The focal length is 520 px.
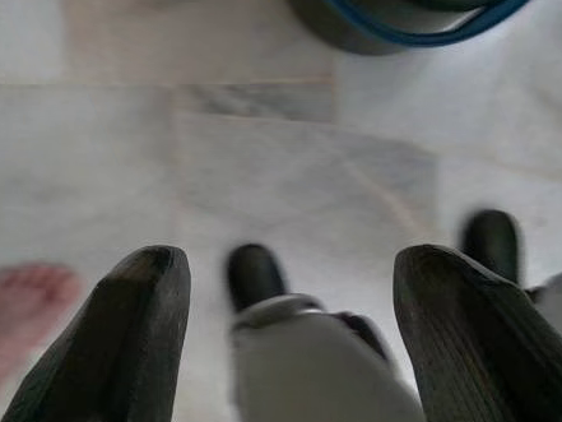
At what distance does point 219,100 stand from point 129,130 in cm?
11.3

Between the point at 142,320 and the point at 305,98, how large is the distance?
57.7 cm

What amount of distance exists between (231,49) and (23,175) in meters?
0.287

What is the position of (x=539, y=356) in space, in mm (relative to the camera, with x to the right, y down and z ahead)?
(31, 18, 64)

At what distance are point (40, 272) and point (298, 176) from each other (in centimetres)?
32.6

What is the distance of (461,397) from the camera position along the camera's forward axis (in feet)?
0.243

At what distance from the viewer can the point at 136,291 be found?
7.3 centimetres

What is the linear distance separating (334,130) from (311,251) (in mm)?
147

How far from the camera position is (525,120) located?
0.647 m

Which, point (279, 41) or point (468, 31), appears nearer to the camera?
point (468, 31)

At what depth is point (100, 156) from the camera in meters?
0.605

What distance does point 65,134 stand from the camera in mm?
602

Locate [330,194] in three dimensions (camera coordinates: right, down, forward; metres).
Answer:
(0.058, -0.019, 0.626)

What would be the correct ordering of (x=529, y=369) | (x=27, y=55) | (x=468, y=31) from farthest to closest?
(x=27, y=55)
(x=468, y=31)
(x=529, y=369)

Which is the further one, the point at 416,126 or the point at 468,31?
the point at 416,126

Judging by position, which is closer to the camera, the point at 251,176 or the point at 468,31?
the point at 468,31

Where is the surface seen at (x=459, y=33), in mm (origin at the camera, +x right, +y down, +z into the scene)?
(156, -156, 469)

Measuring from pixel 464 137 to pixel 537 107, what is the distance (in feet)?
0.319

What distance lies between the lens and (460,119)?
639 mm

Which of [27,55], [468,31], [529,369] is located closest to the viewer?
[529,369]

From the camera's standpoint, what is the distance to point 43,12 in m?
0.598

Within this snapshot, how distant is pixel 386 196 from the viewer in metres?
0.632

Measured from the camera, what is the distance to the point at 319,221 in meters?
0.625
